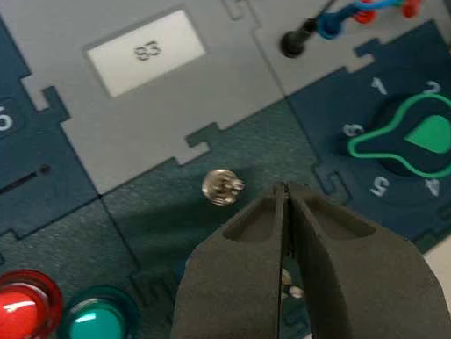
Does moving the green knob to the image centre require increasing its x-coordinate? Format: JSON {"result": "no"}
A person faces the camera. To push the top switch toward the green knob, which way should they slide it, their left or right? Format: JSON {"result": "left"}
